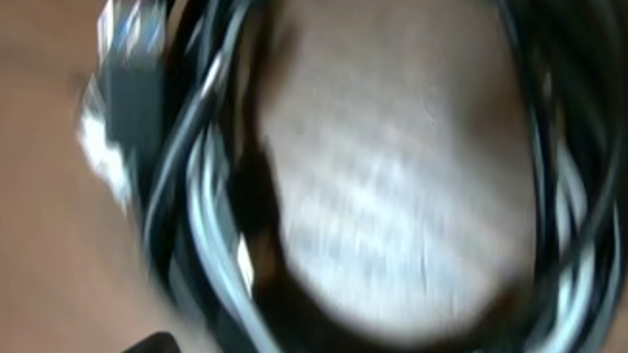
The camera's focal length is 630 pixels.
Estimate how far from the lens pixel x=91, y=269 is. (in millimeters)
214mm

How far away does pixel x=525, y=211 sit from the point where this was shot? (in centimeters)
15.8cm

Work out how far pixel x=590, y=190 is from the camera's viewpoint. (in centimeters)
13.6cm

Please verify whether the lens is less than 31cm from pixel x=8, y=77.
Yep

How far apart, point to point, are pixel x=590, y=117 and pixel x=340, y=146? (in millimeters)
68mm

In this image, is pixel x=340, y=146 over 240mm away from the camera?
Nope

